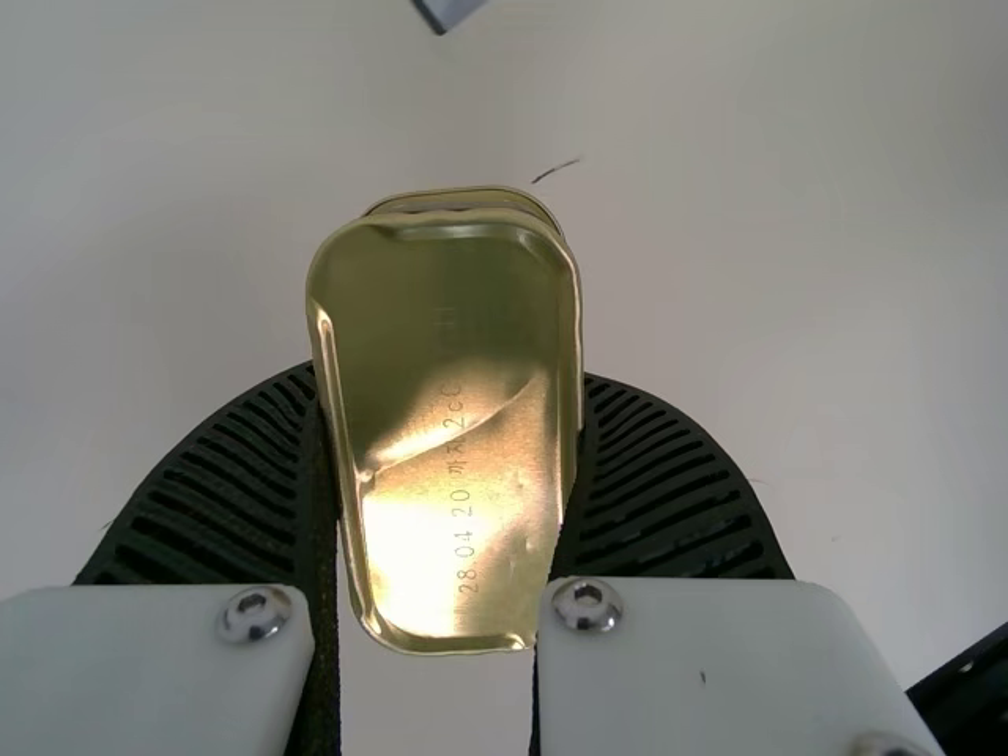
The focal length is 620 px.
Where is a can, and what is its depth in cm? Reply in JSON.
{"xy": [444, 427], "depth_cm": 11.3}
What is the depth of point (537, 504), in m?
0.117
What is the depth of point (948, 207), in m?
0.254
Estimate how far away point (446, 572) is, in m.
0.121
